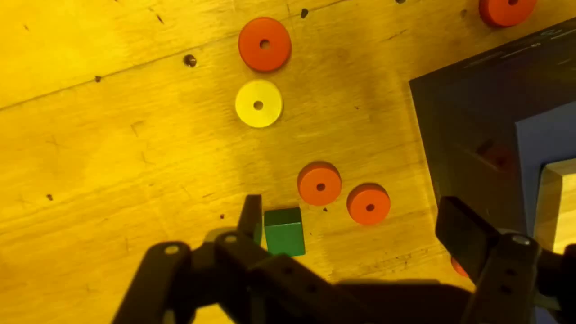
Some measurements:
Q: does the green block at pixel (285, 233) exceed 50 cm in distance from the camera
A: nope
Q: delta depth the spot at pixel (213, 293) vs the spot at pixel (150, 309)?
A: 3.2 cm
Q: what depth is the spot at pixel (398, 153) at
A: 27.9 cm
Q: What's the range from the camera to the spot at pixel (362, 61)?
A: 24.9 cm
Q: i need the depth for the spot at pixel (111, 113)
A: 25.3 cm
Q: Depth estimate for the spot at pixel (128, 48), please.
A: 23.7 cm
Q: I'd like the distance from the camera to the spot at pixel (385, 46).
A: 24.6 cm
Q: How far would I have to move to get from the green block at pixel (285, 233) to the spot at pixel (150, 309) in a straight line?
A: 19.5 cm
